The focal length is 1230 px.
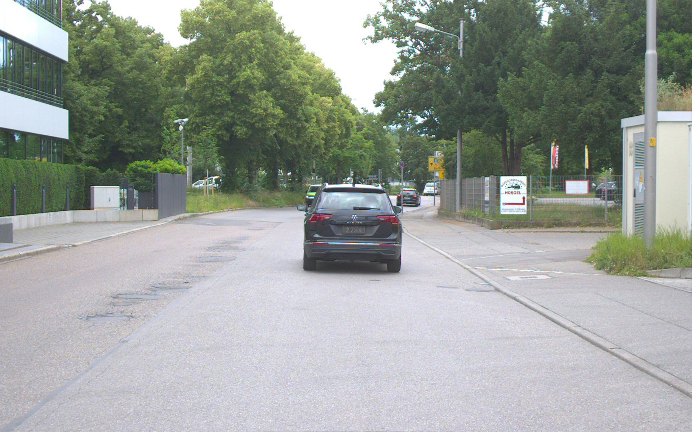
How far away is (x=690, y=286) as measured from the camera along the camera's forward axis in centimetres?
1819

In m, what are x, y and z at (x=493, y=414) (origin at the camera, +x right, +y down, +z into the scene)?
(1.04, 1.41, 8.63)

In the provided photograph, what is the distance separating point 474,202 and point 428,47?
14.0 metres

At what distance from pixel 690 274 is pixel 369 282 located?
201 inches

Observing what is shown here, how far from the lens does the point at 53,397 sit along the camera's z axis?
8993 millimetres

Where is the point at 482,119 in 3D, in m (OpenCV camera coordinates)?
(5.53, -3.67, 49.42)

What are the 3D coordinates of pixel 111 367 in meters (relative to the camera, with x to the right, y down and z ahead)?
(-1.97, 1.31, 10.47)

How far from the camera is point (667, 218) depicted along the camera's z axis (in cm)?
2100

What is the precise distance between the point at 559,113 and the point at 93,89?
34.5m

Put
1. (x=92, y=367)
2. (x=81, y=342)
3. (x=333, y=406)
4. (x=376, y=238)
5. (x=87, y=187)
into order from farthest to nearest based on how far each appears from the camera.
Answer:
(x=87, y=187)
(x=376, y=238)
(x=81, y=342)
(x=92, y=367)
(x=333, y=406)

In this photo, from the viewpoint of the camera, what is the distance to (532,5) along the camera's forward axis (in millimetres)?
51776

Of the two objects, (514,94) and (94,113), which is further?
(94,113)

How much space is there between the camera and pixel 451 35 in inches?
2402

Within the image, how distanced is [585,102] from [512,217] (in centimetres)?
455

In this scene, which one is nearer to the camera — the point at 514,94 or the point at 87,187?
the point at 514,94

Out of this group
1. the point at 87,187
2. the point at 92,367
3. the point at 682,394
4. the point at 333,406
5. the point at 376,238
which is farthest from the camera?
the point at 87,187

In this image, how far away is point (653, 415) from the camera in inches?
341

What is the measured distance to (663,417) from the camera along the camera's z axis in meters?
8.64

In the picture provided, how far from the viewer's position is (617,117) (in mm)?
40694

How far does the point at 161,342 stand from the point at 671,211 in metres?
14.6

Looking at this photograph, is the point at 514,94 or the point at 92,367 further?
the point at 514,94

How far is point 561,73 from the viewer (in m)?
41.3

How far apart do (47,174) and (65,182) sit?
2582 mm
